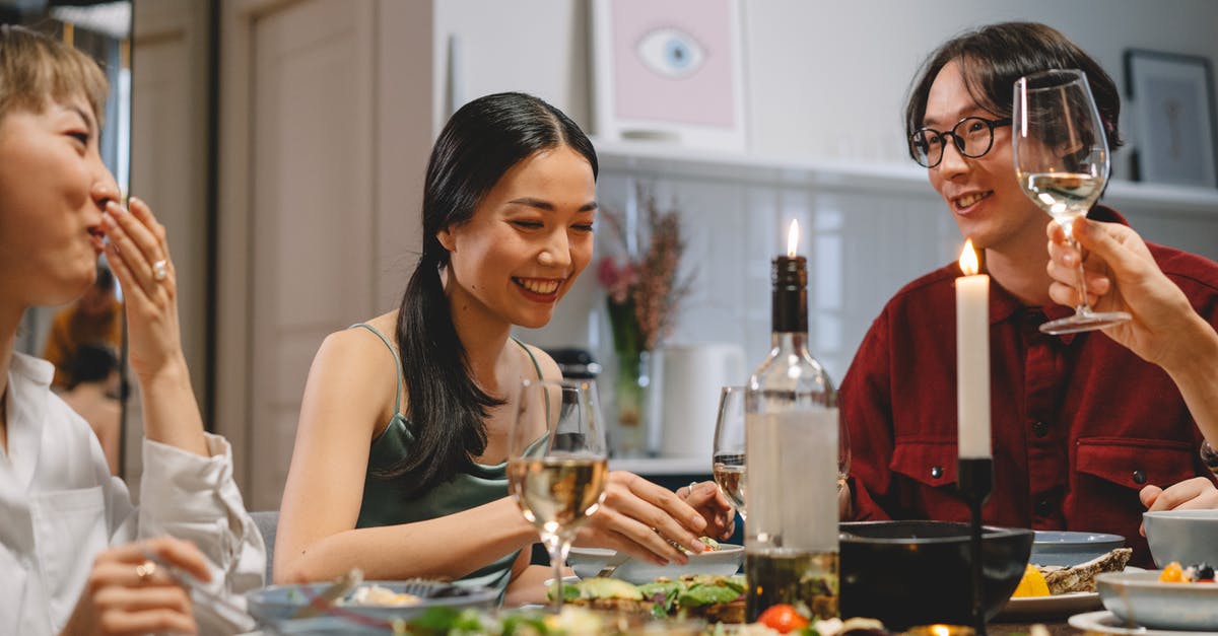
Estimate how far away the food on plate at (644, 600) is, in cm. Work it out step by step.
Edges: (566, 600), (746, 599)
True size ≈ 15.8 cm
Apparent size = √((746 − 566)² + (600 − 599)²) = 180 px
Focal length ≈ 1200 px
Depth = focal length × true size ÷ apparent size = 1200 × 15.8 ÷ 180 = 105.3 cm
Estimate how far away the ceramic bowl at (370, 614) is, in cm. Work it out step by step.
Edges: (247, 606), (494, 606)
True size ≈ 17.4 cm
Apparent size = 494 − 247 = 247 px
Depth = focal length × true size ÷ apparent size = 1200 × 17.4 ÷ 247 = 84.5 cm
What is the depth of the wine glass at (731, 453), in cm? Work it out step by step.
Edges: (739, 385), (739, 517)
True size ≈ 13.7 cm
Apparent size = 517 − 385 = 132 px
Depth = focal length × true size ÷ apparent size = 1200 × 13.7 ÷ 132 = 124.5 cm
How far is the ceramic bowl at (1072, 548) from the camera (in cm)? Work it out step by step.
Edges: (1032, 544), (1126, 547)
True size ≈ 10.6 cm
Apparent size = √((1126 − 1032)² + (547 − 544)²) = 94 px
Depth = focal length × true size ÷ apparent size = 1200 × 10.6 ÷ 94 = 135.3 cm
